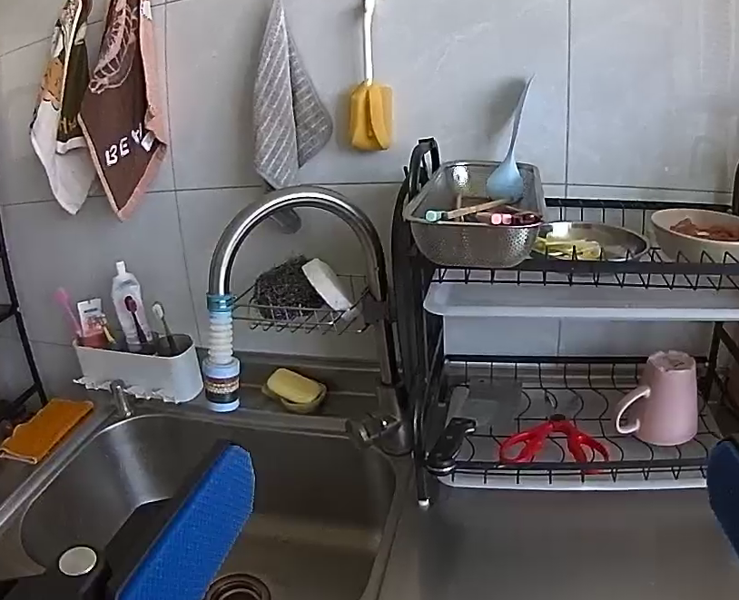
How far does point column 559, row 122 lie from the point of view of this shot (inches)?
26.1 inches.
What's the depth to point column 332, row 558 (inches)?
27.4 inches.
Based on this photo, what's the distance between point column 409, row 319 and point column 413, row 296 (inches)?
1.1 inches.
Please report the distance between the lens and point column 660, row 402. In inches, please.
23.4 inches.
